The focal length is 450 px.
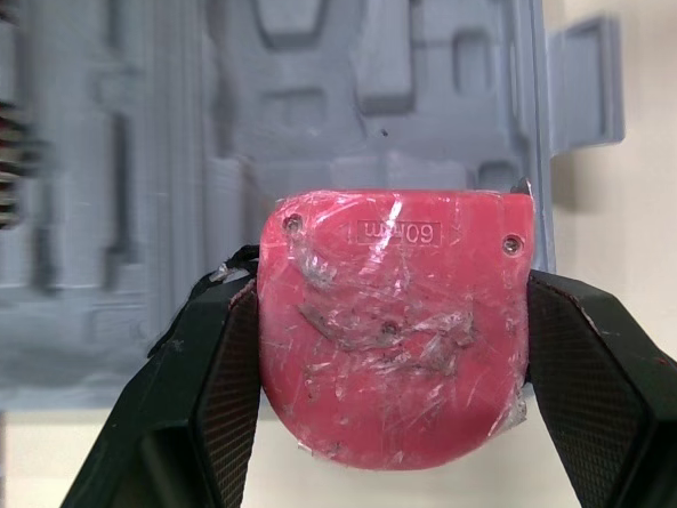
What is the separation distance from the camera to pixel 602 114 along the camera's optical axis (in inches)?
5.24

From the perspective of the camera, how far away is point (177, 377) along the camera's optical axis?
6.4 cm

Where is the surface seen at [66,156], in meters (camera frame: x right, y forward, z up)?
(-0.097, 0.161, 0.035)

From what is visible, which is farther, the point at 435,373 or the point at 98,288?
the point at 98,288

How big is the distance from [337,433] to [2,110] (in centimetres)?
16.7

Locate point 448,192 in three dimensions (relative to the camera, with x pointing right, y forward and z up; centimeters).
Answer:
(2.2, 9.1, 1.3)

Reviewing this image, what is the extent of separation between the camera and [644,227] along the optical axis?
16.0 cm

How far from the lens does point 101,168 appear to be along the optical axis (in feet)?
0.524

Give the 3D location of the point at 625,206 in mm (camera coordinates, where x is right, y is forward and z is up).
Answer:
(106, 161, 18)

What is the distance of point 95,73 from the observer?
0.163m

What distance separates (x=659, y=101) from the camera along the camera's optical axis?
16.0 cm

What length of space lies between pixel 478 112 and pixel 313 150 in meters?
0.060

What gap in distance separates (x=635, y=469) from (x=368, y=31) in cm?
15.0

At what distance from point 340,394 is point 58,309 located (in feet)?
0.412

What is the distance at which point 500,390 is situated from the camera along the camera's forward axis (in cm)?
8.6

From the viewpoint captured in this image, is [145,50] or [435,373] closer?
[435,373]

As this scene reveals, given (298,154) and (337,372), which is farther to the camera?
(298,154)

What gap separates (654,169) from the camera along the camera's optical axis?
160 millimetres

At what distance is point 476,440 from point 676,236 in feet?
0.425

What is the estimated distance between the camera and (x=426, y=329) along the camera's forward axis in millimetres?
87

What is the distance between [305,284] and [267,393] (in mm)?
23
